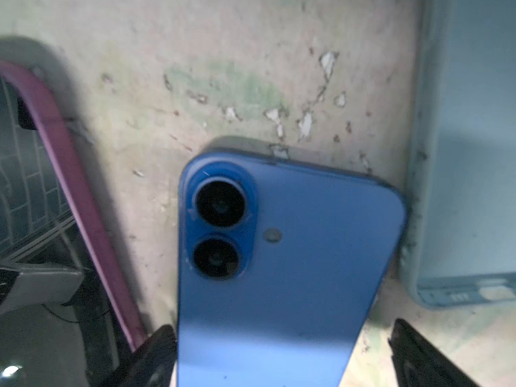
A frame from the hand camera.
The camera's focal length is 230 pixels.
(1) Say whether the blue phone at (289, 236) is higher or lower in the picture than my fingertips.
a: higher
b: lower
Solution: a: higher
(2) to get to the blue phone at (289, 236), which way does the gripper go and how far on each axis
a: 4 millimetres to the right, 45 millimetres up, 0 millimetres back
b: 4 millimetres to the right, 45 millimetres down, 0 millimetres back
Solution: a: 4 millimetres to the right, 45 millimetres up, 0 millimetres back
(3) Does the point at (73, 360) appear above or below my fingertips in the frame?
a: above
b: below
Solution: b: below
